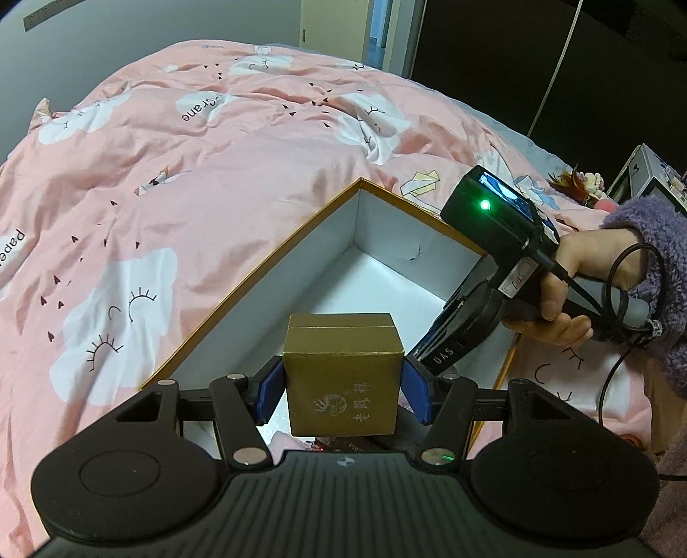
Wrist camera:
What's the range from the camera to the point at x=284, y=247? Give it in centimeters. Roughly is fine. 28 centimeters.
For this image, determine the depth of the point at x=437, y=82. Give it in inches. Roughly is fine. 66 inches.
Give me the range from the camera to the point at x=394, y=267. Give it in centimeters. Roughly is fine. 40 centimeters.
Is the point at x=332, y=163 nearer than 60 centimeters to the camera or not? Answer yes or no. Yes.
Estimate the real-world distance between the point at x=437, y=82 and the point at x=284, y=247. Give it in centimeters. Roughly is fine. 198 centimeters.
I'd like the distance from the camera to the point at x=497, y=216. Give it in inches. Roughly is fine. 7 inches.
